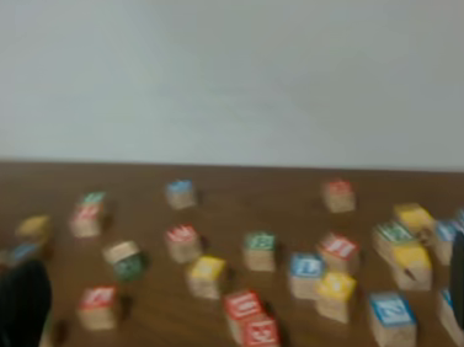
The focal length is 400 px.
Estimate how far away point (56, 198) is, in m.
0.69
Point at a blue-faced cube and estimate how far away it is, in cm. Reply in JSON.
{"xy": [307, 266], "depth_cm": 40.1}
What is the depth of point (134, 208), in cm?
61.8
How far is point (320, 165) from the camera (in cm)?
66.4
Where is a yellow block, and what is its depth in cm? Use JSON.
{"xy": [337, 284], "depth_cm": 37.0}
